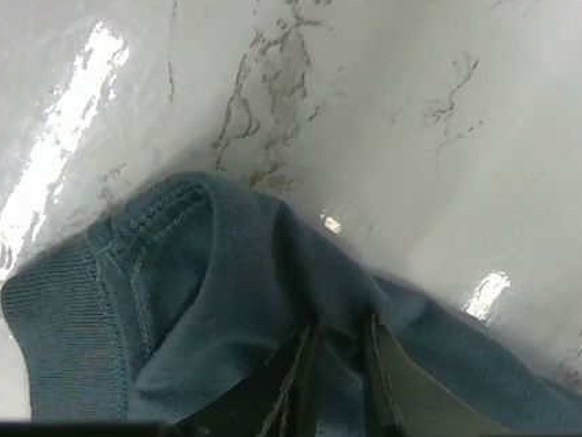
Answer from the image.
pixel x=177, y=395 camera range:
14.3 cm
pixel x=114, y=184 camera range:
13.2 cm
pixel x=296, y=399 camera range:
8.9 cm
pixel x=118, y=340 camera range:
13.7 cm
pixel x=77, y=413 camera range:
14.5 cm
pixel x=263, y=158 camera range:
13.5 cm
